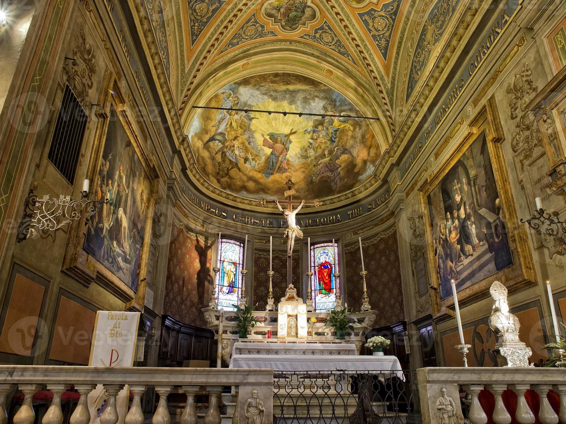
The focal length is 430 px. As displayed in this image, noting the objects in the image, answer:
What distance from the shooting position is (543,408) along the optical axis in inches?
140

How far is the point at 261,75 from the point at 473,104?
9342 mm

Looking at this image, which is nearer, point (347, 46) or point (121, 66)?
point (121, 66)

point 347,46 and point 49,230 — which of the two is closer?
point 49,230

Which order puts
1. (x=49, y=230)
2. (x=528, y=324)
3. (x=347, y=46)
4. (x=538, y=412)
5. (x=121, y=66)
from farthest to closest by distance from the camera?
(x=347, y=46) → (x=121, y=66) → (x=528, y=324) → (x=49, y=230) → (x=538, y=412)

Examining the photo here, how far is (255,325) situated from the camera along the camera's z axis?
11020 mm

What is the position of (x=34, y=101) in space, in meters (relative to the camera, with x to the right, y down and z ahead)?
(-3.14, -1.39, 5.36)

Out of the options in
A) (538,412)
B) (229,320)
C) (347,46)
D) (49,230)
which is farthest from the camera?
(347,46)

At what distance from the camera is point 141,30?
9.32 m

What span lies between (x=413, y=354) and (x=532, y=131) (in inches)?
291

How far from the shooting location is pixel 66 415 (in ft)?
16.7

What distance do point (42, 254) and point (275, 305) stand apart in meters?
10.4

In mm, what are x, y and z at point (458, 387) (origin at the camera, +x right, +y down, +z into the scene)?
(1515, 1513, 3683)

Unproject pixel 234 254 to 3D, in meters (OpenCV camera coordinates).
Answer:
(-1.84, 1.63, 16.26)

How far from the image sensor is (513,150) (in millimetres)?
7945

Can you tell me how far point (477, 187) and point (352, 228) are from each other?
281 inches

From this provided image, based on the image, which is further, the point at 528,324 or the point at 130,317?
the point at 528,324

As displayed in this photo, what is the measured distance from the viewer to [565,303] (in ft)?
20.8

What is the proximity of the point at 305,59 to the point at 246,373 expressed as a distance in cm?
1460

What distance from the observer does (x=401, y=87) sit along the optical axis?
1405 cm

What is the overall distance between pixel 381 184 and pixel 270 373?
482 inches

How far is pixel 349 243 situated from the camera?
16027 millimetres

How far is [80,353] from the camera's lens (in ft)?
21.9
